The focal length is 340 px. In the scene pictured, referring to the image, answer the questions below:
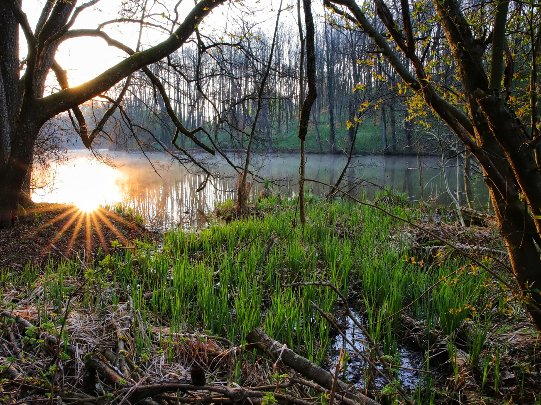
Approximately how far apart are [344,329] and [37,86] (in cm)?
611

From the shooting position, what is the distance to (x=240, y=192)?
8.08m

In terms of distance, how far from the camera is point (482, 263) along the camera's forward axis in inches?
89.6

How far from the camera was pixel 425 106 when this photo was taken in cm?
315

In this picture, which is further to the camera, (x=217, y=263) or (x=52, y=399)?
(x=217, y=263)

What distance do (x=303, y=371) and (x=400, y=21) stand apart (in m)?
9.90

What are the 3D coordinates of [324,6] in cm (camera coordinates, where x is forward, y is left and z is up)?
(312, -48, 177)

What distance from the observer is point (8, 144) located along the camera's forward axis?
5209mm

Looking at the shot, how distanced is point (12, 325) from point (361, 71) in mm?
24927

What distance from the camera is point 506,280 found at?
321 cm

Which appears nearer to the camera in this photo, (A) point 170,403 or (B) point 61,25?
(A) point 170,403

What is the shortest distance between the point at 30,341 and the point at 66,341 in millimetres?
349

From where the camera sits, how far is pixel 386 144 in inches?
1119

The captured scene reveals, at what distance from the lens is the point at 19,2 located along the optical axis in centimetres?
622

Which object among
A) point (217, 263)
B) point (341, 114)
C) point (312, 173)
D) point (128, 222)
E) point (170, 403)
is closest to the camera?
point (170, 403)

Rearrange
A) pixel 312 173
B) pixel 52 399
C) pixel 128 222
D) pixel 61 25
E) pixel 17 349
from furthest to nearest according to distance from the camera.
pixel 312 173 > pixel 128 222 > pixel 61 25 > pixel 17 349 > pixel 52 399

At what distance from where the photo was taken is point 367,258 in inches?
184

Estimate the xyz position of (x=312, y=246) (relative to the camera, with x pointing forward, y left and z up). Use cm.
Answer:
(519, -63, -66)

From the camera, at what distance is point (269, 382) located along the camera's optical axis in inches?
85.6

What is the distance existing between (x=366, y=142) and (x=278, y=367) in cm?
3191

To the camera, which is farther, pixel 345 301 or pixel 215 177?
pixel 215 177

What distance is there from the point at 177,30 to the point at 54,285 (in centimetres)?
410

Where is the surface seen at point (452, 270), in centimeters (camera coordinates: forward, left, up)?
(459, -241, -90)
